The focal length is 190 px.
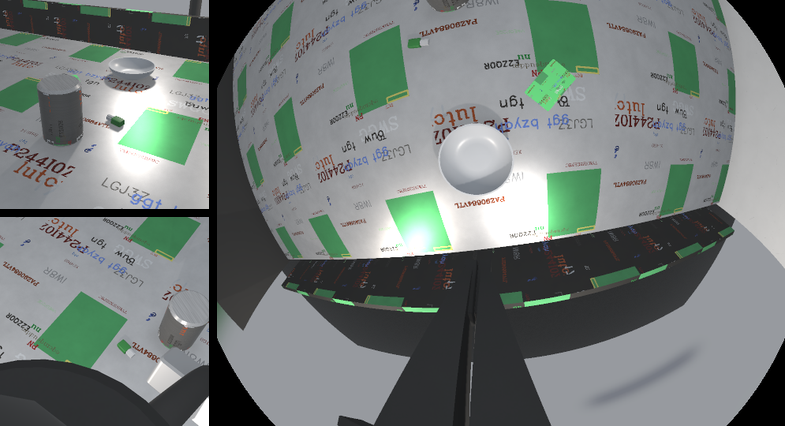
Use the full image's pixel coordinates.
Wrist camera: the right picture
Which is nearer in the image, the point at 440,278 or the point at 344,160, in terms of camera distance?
the point at 344,160

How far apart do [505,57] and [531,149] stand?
175mm

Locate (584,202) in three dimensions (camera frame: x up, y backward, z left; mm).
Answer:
(22, -395, -182)

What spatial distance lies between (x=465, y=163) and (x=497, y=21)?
274 mm

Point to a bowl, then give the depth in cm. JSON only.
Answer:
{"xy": [475, 159], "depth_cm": 33.7}

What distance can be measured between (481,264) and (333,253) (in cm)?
64.6

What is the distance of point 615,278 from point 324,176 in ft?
2.432

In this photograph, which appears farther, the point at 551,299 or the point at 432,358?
the point at 551,299

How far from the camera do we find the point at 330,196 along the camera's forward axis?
14.03 inches

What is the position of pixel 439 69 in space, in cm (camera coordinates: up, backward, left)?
(24.3, -25.3, 10.5)

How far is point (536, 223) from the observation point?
41.5cm

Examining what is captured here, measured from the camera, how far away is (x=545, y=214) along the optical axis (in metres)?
0.406

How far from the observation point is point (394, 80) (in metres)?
0.253

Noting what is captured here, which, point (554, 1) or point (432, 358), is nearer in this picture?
point (432, 358)

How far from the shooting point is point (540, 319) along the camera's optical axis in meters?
2.297

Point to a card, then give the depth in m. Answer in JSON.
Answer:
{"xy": [550, 84], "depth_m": 0.274}

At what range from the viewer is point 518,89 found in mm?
279

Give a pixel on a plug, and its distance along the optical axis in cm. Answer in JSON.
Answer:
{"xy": [417, 42], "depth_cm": 21.3}

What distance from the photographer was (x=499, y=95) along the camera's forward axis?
11.16 inches

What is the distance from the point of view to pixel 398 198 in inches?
14.69
